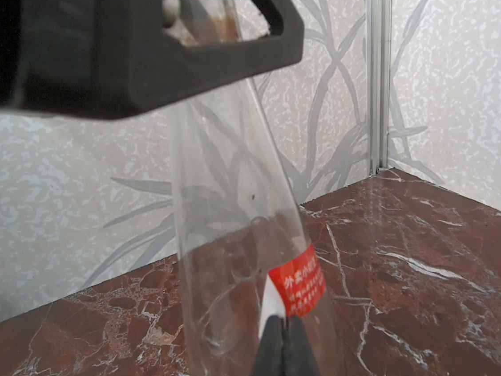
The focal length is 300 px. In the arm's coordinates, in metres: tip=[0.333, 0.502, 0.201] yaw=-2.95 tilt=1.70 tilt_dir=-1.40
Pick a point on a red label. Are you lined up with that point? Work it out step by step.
Red label: at (301, 280)
Where the gripper would land if it went straight down: (283, 327)
Offset right in the picture ≈ 0.007 m
Offset up in the picture ≈ 0.006 m
Picture right, in the arm's axes = (cos(yaw), sin(yaw)) = (cos(-2.95), sin(-2.95)) = (-0.982, -0.190)
Picture up, in the arm's axes = (-sin(yaw), cos(yaw)) = (0.190, -0.982)
Move = offset right × picture right + offset up × picture up = 0.007 × (-0.982, -0.190) + 0.006 × (0.190, -0.982) = (-0.006, -0.007) m
Goal = tip + move = (0.333, 0.502) + (-0.006, -0.007) = (0.327, 0.495) m
Length of the move = √((-0.006)² + (-0.007)²) = 0.009 m
Lined up (within 0.02 m)? 0.009 < 0.02, so yes
